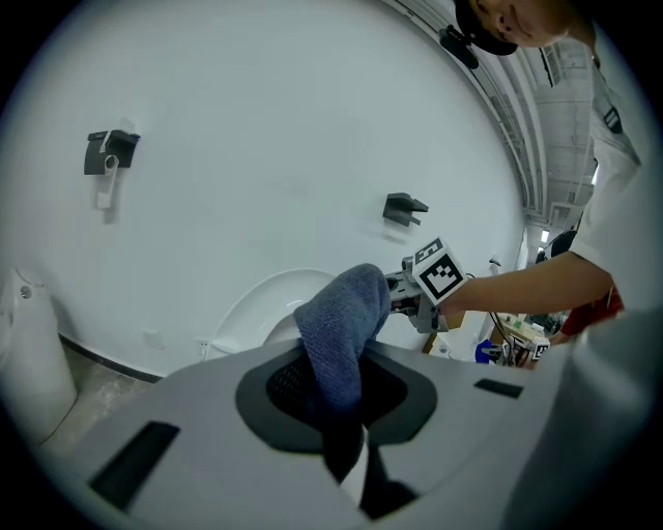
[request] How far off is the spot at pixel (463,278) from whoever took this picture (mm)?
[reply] 202 mm
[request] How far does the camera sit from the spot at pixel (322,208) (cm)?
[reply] 51.4 cm
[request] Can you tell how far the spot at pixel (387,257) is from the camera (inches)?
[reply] 26.9 in
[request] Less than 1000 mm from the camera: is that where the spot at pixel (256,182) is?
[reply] yes
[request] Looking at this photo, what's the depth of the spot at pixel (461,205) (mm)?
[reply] 825 mm
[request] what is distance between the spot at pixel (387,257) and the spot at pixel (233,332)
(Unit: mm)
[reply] 639 mm
